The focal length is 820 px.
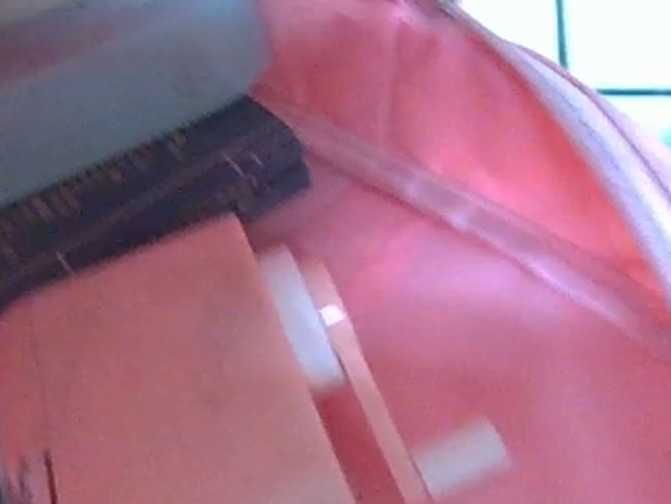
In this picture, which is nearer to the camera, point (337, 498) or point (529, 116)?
point (337, 498)

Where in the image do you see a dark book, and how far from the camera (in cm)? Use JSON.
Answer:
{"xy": [137, 211], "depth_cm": 20.9}

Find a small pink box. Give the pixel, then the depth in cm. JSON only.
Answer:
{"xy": [180, 426], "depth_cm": 14.9}

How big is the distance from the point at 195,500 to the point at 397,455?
0.177ft

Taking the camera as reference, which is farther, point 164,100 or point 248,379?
point 164,100

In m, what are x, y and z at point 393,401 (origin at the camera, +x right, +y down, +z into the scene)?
(0.013, 0.035, 0.190)

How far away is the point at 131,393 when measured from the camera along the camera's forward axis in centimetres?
15.5

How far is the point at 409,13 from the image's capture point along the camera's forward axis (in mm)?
207

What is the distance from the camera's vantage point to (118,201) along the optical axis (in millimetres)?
211

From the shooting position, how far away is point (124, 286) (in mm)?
173

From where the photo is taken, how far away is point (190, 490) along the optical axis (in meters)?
0.141

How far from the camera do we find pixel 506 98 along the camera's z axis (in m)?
0.188

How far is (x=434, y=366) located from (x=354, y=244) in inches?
1.69

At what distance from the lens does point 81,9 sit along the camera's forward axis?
21.3 cm

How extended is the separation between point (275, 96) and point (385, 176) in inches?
1.63

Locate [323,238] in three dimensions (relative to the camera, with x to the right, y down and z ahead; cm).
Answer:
(-0.3, -0.4, 22.0)

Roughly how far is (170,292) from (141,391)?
0.024 meters

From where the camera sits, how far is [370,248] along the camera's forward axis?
0.712 feet

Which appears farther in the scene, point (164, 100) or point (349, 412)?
point (164, 100)
